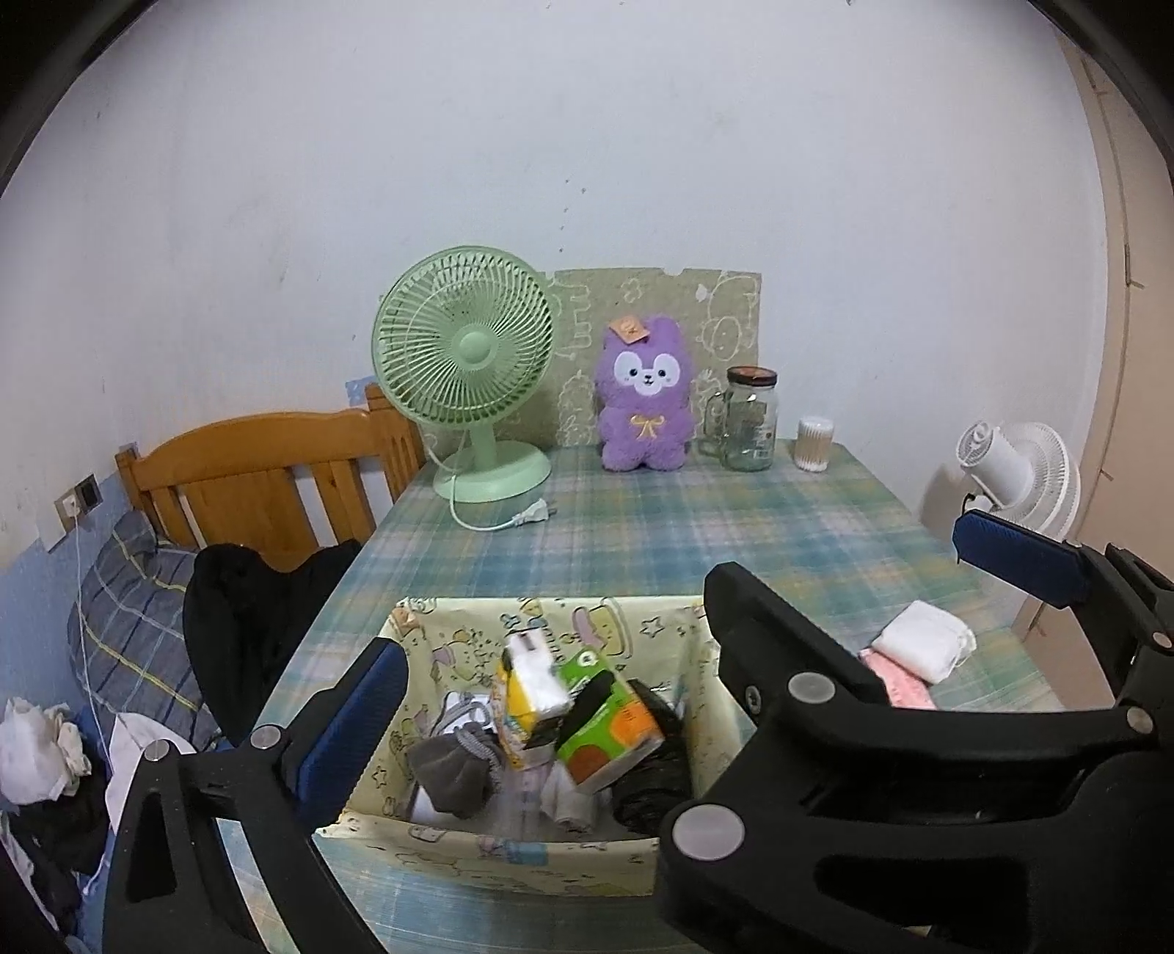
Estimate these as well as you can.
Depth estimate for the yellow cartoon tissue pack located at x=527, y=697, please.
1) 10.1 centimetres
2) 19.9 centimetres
2
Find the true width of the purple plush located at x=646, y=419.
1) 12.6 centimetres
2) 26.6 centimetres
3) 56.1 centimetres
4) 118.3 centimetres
1
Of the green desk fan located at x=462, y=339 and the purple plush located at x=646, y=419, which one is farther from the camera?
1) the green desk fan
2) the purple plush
2
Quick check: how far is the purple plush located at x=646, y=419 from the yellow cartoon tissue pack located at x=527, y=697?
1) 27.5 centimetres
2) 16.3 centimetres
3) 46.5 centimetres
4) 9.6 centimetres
3
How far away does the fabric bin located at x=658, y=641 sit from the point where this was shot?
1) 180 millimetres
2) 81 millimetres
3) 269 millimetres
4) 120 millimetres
3
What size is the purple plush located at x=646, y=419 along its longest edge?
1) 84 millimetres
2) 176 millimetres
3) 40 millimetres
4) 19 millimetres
2
